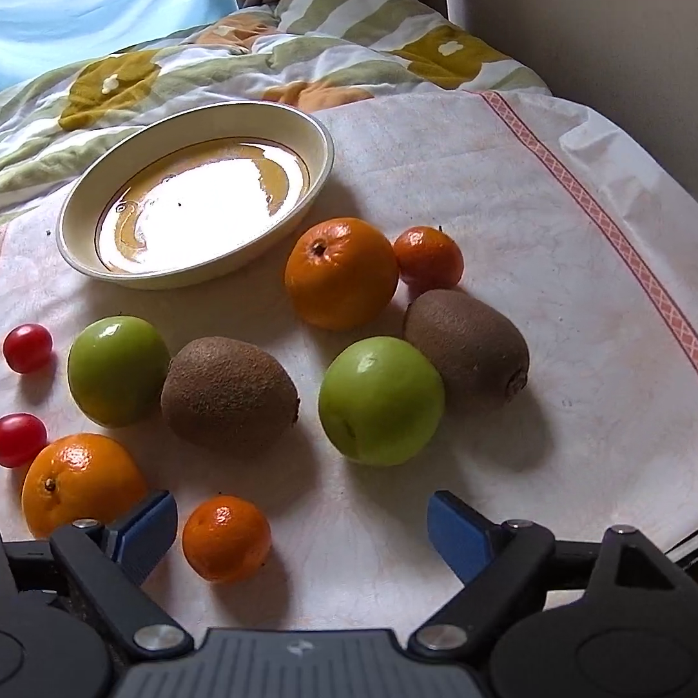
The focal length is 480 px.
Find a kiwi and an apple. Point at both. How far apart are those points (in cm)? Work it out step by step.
Kiwi: at (227, 392), depth: about 21.0 cm
Apple: at (118, 370), depth: about 22.2 cm
Gap across the image: about 5.7 cm
Depth gap = 22.2 - 21.0 = 1.2 cm
Distance = sqrt(gap across the image^2 + depth gap^2) = sqrt(5.7^2 + 1.2^2) = 5.8 cm
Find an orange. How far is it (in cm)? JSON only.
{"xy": [339, 271], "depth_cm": 22.4}
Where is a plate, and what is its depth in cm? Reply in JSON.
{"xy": [197, 195], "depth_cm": 33.3}
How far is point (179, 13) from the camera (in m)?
1.143
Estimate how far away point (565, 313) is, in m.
0.241
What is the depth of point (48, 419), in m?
0.263
